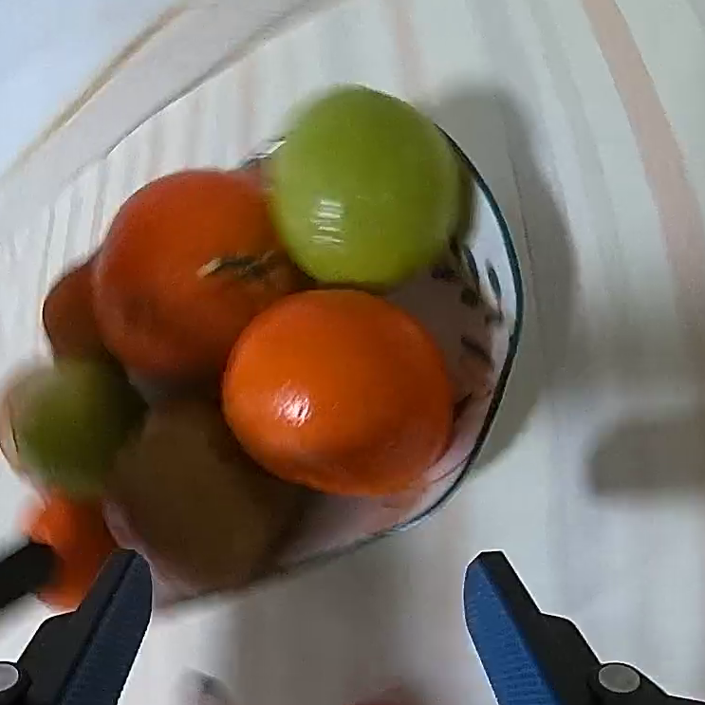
<question>Based on the image, is the small orange @ (338, 387) less than 3 cm across? True or false?</question>
<answer>False.</answer>
<question>Compared to the small orange @ (338, 387), is the fruit plate @ (470, 297) more to the left or to the right in this photo?</question>
<answer>Right.</answer>
